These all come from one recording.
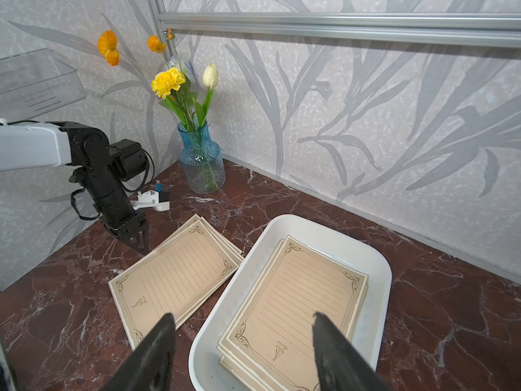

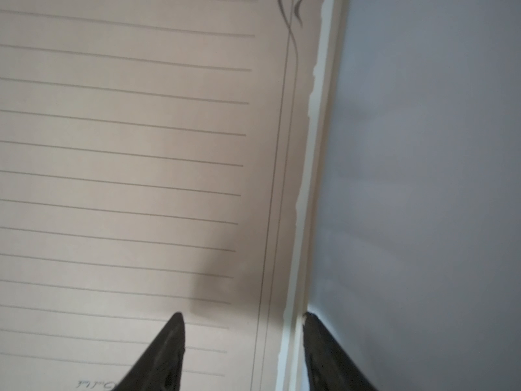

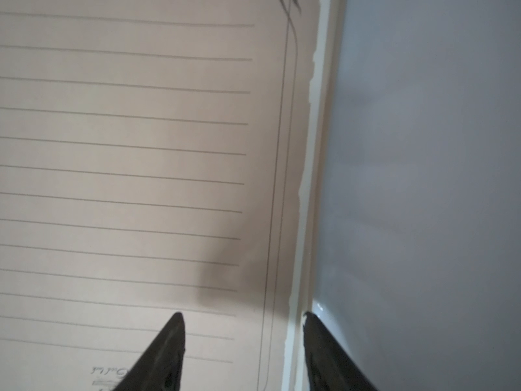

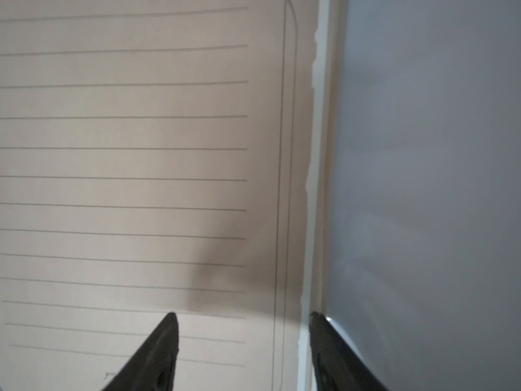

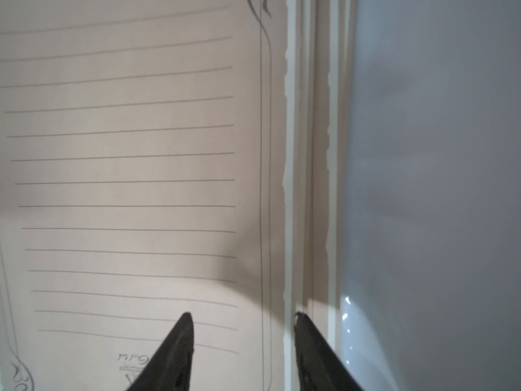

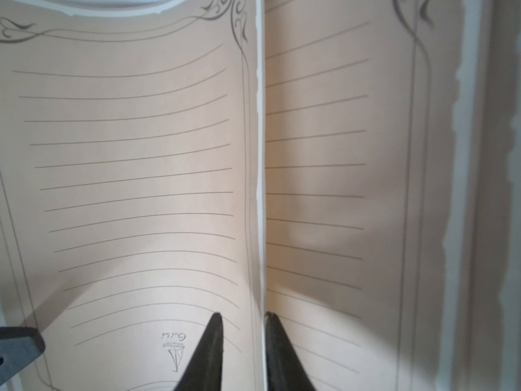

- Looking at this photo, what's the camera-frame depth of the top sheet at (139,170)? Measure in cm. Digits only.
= 12.8
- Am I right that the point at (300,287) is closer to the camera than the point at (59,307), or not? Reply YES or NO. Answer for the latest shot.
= YES
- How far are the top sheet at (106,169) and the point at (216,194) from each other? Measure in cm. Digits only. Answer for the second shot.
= 4.8
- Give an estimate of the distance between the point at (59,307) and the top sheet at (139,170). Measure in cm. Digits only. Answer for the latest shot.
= 9.5
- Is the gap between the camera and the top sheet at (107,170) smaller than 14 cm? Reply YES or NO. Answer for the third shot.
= YES
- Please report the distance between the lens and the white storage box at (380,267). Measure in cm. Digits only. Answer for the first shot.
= 44.3
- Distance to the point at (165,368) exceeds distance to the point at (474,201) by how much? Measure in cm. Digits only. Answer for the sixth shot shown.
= 7.8
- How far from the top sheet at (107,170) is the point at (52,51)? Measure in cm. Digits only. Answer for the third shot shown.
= 4.9
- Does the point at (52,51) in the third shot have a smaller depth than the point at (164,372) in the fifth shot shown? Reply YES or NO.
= NO
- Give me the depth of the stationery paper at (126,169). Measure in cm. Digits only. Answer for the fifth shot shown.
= 10.6
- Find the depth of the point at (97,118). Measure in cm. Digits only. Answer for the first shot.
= 58.5
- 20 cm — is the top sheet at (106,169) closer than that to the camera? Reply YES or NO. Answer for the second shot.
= YES
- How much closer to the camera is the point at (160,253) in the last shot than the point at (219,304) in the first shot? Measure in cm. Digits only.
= 25.0
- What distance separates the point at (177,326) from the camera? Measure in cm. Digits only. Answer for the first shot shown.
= 42.6
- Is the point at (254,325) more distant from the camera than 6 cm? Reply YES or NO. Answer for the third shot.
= YES
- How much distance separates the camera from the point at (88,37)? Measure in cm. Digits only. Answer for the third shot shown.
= 8.5
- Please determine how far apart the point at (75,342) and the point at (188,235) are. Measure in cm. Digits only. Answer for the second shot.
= 7.4
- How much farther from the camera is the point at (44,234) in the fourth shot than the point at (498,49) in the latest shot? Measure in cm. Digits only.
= 2.7
